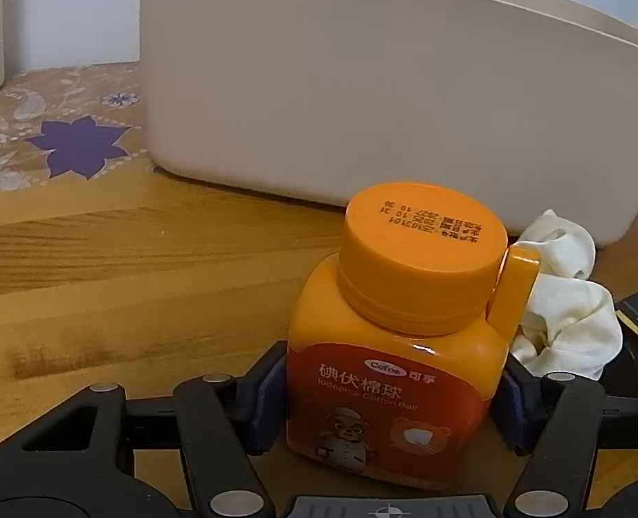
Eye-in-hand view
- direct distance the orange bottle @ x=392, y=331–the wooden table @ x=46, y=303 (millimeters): 141
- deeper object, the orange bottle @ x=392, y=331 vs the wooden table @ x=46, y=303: wooden table
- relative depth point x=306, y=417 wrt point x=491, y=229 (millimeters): 22
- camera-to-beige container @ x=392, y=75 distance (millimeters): 198
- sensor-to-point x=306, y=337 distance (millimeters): 114
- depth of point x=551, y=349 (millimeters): 133
